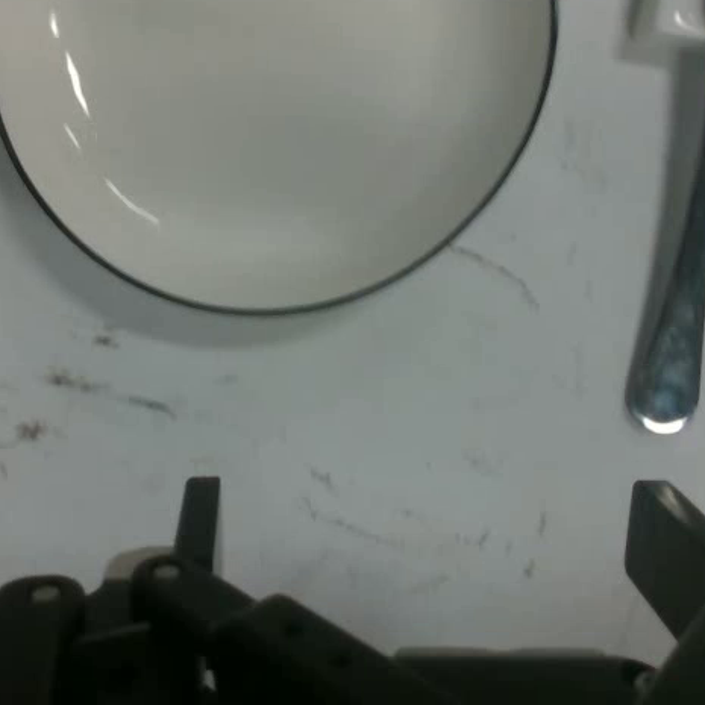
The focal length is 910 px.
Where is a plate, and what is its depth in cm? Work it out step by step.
Position in the image: (258, 144)
Edge pixels: (6, 144), (523, 144)
Span in pixels = 523 - 6 = 517 px
Actual span ≈ 16.6 cm
Depth = focal length × actual span / span in pixels = 910 × 16.6 / 517 = 29.2 cm
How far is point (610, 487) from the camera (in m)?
0.315
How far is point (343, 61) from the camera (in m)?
0.308
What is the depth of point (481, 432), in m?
0.316
